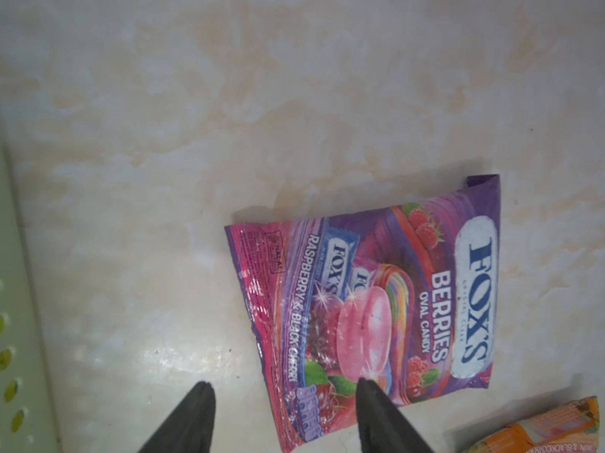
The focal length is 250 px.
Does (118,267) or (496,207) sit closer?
(118,267)

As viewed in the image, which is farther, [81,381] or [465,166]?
[465,166]

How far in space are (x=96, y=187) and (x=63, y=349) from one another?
0.085 m

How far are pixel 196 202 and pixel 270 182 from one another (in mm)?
42

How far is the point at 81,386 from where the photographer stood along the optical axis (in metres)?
0.132

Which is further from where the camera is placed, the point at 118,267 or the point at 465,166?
the point at 465,166

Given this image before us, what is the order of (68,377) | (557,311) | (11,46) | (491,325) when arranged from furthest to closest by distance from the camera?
1. (557,311)
2. (491,325)
3. (68,377)
4. (11,46)

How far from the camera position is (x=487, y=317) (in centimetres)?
16.5

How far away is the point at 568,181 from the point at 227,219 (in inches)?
9.26

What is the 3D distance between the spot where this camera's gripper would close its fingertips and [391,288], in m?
0.075

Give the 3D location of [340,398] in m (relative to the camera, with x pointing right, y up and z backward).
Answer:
(0.023, -0.096, -0.149)

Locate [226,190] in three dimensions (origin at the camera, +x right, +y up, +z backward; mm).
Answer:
(-42, 18, -138)

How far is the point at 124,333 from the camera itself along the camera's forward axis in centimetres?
13.4

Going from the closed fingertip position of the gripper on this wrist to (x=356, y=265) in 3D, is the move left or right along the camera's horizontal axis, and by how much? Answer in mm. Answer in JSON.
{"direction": "right", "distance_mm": 33}

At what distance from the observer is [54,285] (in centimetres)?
12.2

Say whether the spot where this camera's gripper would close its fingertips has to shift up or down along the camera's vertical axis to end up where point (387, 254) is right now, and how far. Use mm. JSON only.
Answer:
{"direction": "up", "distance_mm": 42}

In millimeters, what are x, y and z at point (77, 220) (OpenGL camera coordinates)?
(-114, 3, -122)

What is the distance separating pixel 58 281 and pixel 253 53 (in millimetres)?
148

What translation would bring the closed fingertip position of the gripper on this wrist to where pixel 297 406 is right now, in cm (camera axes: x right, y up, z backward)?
(0.2, -4.2, -5.1)

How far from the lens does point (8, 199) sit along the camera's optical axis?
0.104 m

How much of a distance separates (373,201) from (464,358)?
0.112 m

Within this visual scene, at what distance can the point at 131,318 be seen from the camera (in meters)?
0.134

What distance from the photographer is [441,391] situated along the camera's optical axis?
0.170 meters

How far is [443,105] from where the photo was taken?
16.0 centimetres

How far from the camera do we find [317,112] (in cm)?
14.3

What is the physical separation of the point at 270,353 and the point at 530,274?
199 mm

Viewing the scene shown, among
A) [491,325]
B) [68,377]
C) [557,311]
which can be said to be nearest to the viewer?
[68,377]
